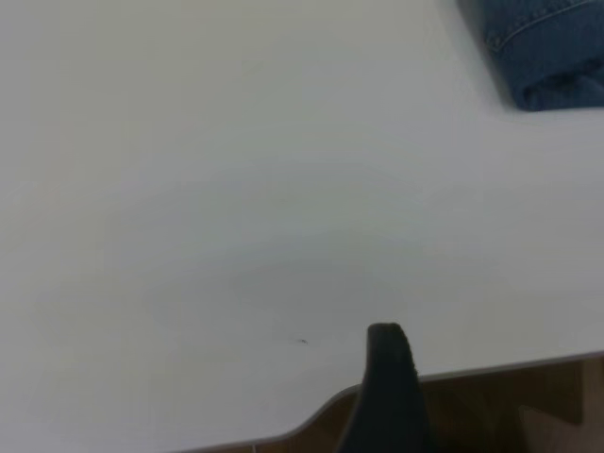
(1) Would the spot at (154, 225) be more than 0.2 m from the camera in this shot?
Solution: yes
